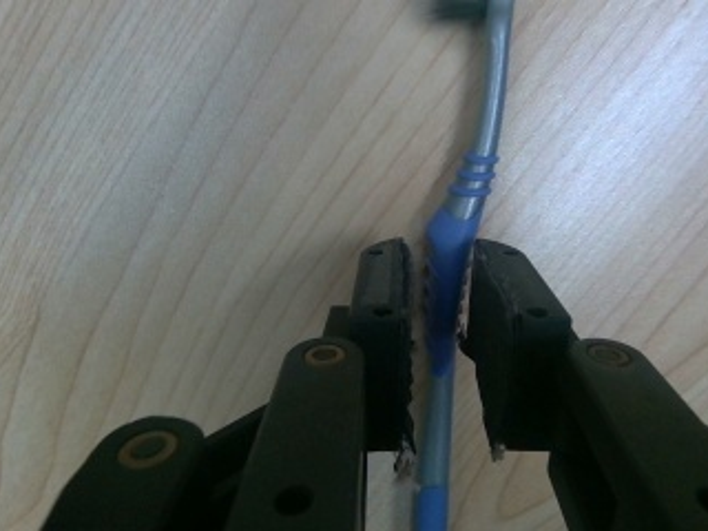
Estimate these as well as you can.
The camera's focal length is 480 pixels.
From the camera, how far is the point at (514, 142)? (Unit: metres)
0.105 metres
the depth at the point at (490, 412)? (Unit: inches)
3.2 inches
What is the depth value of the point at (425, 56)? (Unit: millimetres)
102 millimetres
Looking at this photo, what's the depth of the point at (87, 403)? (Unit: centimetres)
13.2 centimetres
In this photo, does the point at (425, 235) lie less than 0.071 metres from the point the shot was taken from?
No
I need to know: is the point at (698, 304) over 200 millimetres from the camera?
No
